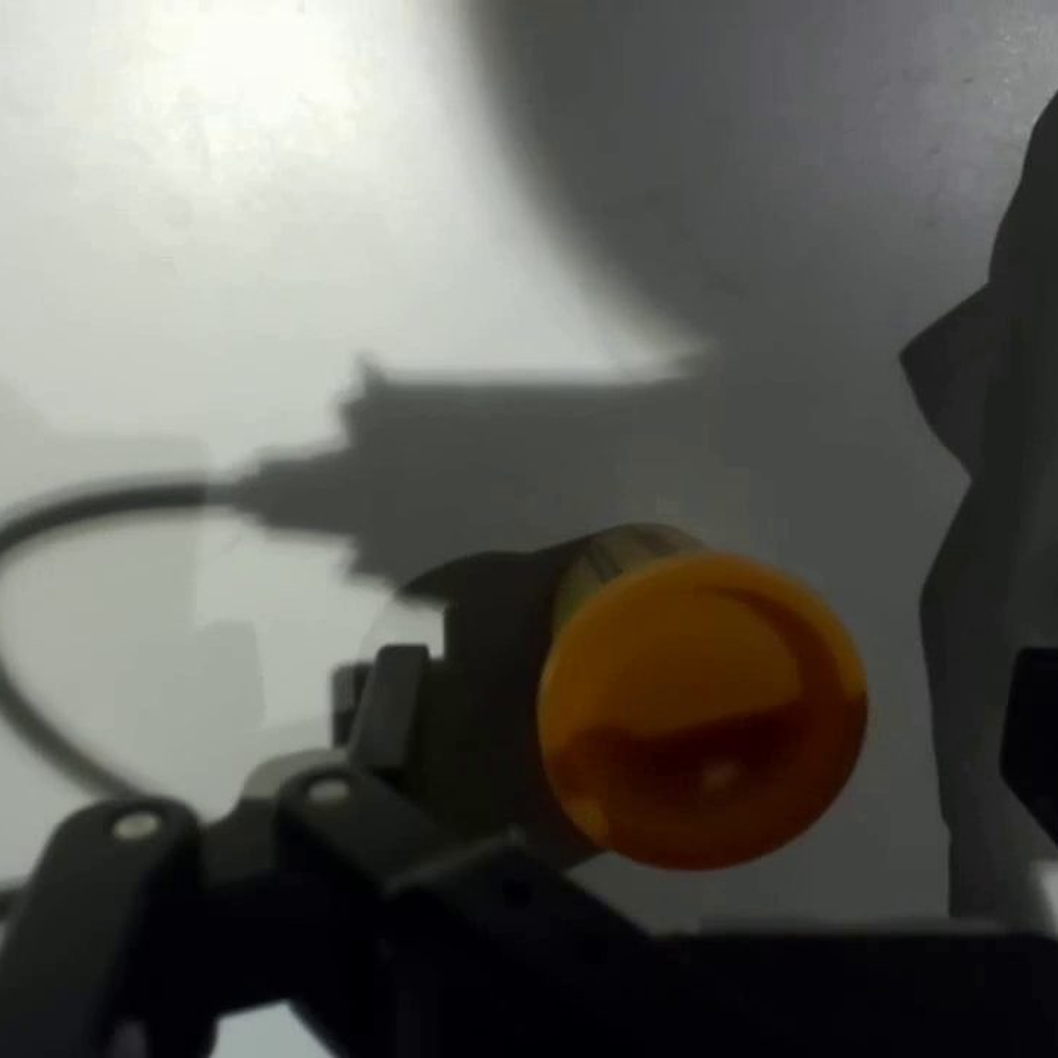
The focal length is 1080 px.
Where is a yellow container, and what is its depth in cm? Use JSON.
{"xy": [700, 678], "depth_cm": 16.9}
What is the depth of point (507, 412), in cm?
20.9
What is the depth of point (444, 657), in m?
0.22
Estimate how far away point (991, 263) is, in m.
0.21
